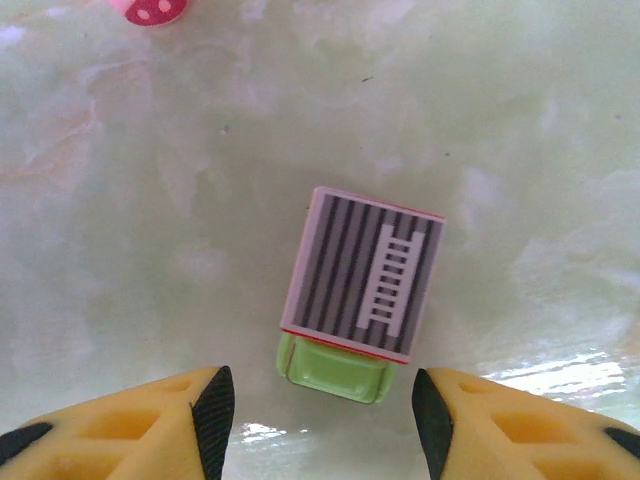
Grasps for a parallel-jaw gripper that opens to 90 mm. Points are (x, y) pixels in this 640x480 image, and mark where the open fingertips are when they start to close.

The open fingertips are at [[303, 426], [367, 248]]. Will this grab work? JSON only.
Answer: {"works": false, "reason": "finger_hits_object"}

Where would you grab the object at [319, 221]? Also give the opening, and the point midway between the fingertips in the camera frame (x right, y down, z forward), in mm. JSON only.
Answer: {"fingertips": [[270, 242], [456, 289]], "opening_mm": 50, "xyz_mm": [11, 7, 102]}

